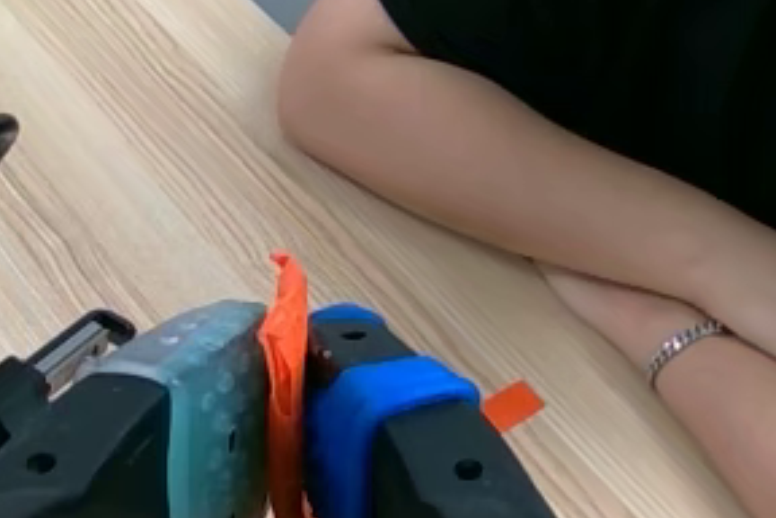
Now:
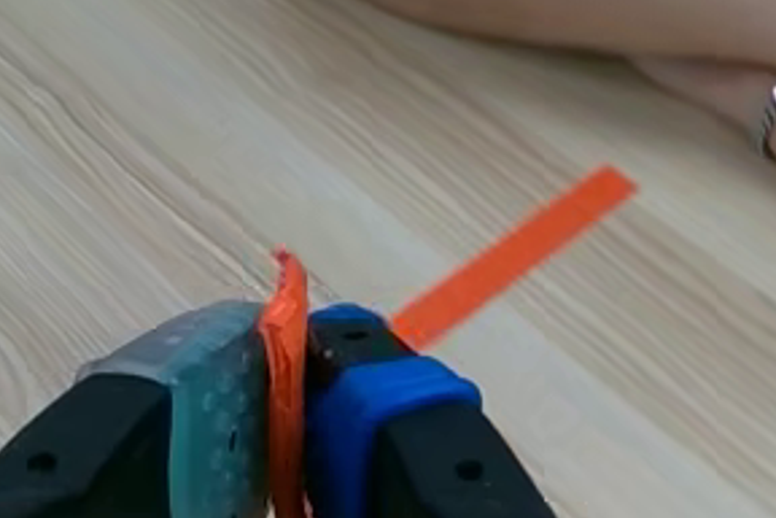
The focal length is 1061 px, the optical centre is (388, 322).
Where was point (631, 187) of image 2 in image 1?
[539, 402]
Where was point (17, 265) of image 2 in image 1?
hidden
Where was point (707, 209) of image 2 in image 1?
[597, 432]
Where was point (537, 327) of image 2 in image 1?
out of view
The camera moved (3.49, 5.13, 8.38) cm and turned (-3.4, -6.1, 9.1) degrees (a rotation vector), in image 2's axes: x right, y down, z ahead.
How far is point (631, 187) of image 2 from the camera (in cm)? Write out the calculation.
In image 1: (539, 402)
Lens distortion: small
With the camera's turn undone = (539, 402) rotated by (3.4, 6.1, -9.1) degrees = (662, 306)
Disparity in y = 306 − 187 = 119 px
Pixels from centre = 306 − 322 = -16 px
Depth = (focal length × move down − pixels from centre × move ahead) ÷ disparity = (1061 × 5.13 − (-16) × 8.38) ÷ 119 = (5442.93 − (-134.08)) ÷ 119 = 5577.01 ÷ 119 = 46.9 cm
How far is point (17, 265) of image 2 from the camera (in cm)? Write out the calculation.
In image 1: hidden, so can't triangulate
Estimated depth ≈ 43.5 cm
